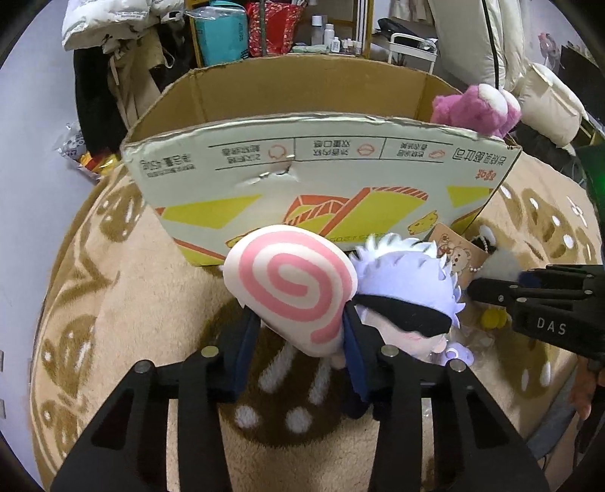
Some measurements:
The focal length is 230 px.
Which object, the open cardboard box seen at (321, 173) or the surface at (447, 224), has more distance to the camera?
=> The surface at (447, 224).
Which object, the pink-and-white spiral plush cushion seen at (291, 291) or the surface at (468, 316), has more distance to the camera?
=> The surface at (468, 316).
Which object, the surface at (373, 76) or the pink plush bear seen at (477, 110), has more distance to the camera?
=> The surface at (373, 76).
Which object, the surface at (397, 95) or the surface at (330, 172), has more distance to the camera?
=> The surface at (397, 95).
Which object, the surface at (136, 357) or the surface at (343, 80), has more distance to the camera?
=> The surface at (343, 80).
